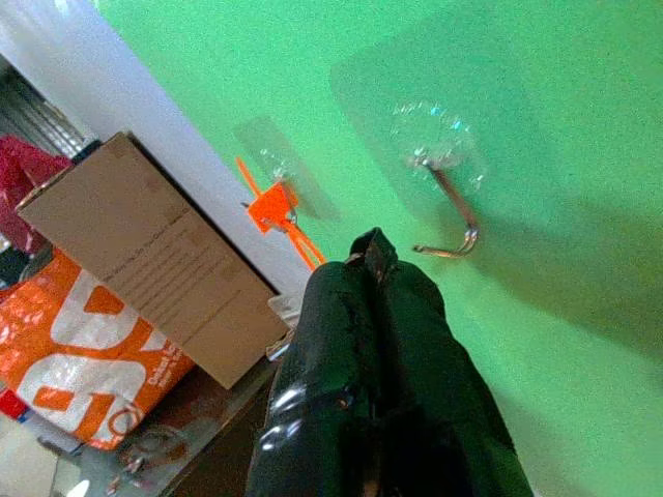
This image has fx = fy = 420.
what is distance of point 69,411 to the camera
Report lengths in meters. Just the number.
0.710
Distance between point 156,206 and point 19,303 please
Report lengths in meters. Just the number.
0.307
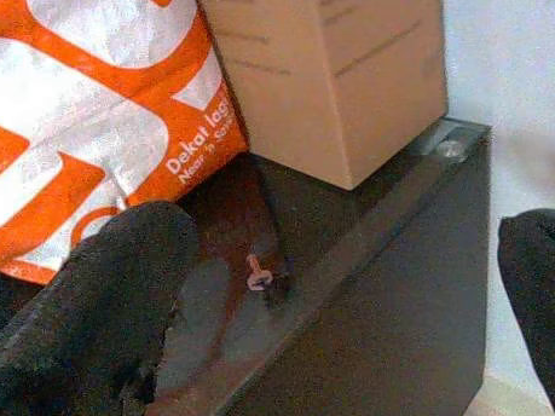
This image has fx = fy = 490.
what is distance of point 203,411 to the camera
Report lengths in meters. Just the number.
0.329
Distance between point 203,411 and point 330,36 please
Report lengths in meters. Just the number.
0.285
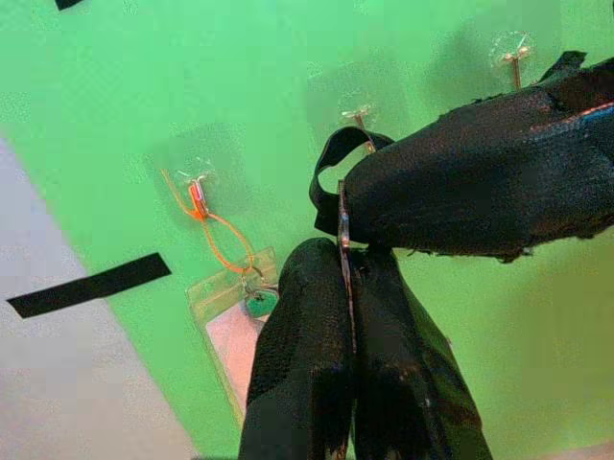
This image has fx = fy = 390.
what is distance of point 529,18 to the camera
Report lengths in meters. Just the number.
0.208
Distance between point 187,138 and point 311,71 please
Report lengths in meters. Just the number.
0.079
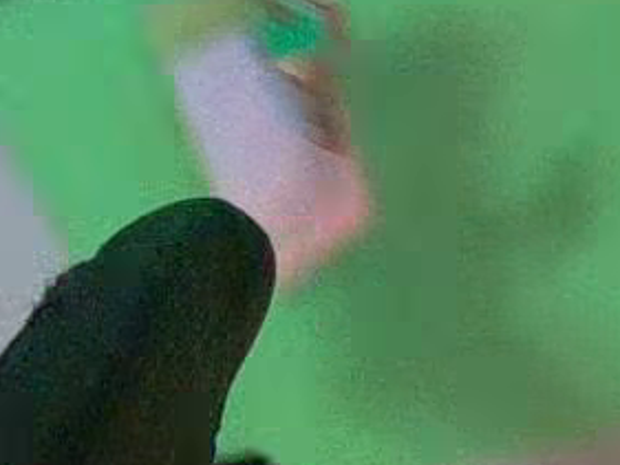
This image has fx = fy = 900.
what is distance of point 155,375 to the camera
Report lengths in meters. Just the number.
0.076
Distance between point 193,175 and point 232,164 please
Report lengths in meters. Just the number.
0.050
